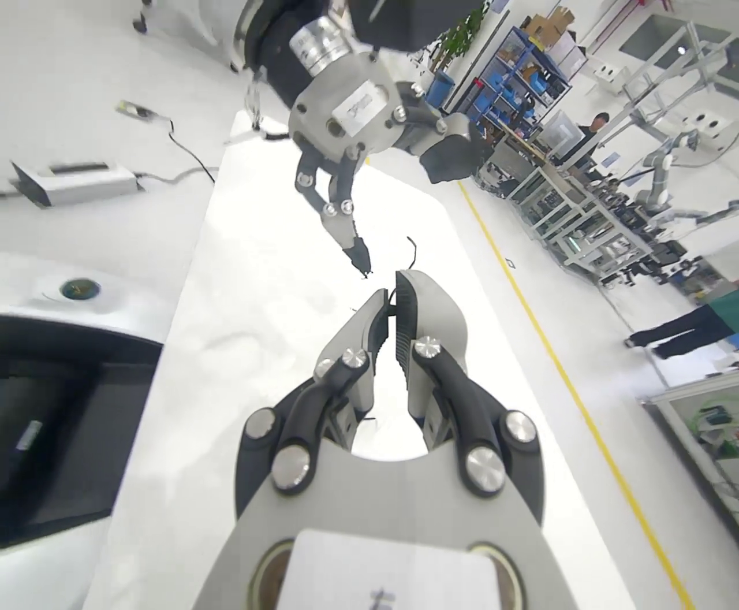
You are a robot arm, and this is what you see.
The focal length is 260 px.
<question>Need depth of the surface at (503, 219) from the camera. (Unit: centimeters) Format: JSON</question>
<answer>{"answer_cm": 348}</answer>
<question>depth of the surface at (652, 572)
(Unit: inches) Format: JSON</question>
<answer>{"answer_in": 52}</answer>
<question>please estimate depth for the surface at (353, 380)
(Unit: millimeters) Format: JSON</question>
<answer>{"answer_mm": 79}</answer>
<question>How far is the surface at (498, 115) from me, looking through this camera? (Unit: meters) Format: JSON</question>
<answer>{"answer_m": 4.08}</answer>
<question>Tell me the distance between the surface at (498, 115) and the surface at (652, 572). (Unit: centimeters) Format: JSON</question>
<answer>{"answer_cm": 503}</answer>
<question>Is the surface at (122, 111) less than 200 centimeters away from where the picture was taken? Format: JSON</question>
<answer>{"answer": true}</answer>
